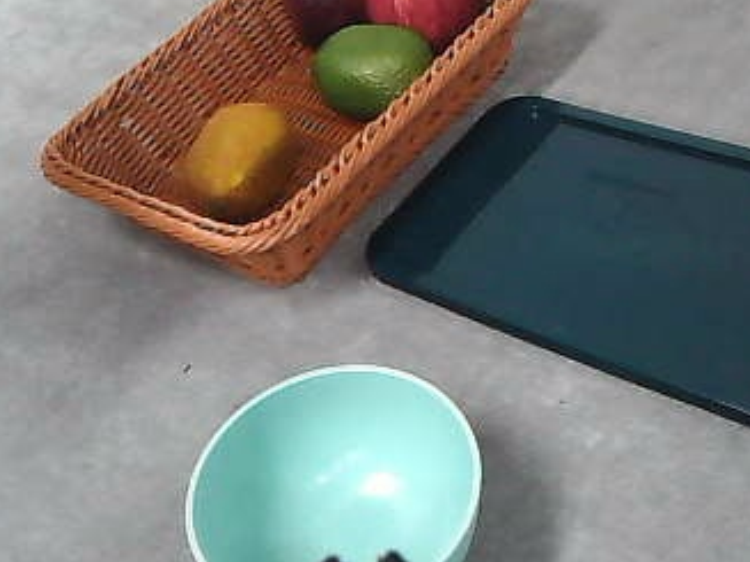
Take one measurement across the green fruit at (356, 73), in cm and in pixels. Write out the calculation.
Real size ≈ 6.2 cm
Edge pixels: (327, 101), (403, 29)
Size in pixels = √((403 − 327)² + (101 − 29)²) = 105 px
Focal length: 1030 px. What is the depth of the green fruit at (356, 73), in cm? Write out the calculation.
Depth = focal length × real size ÷ size in pixels = 1030 × 6.2 ÷ 105 = 60.8 cm
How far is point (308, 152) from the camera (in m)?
0.632
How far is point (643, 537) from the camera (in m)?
0.424
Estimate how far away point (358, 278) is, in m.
0.564
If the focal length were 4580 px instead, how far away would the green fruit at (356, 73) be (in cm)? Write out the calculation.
Depth = focal length × real size ÷ size in pixels = 4580 × 6.2 ÷ 105 = 270.4 cm
